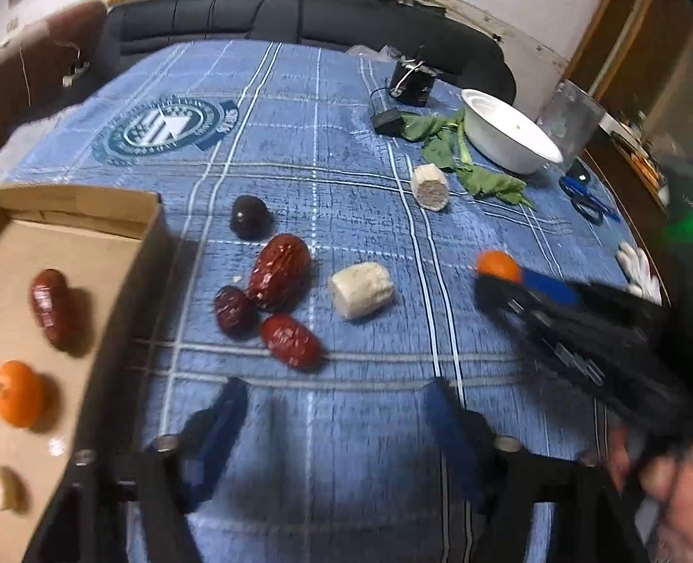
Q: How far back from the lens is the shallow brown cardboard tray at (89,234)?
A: 15.4 cm
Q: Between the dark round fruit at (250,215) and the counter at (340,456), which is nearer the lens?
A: The counter
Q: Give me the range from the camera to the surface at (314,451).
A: 12.6 cm
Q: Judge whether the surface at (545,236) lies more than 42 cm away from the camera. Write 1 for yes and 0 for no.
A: 0
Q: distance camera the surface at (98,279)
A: 14.0 cm
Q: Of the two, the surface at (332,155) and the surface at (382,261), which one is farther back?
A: The surface at (332,155)
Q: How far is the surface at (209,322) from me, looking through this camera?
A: 14.9 cm
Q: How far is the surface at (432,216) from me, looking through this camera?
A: 23.3 cm
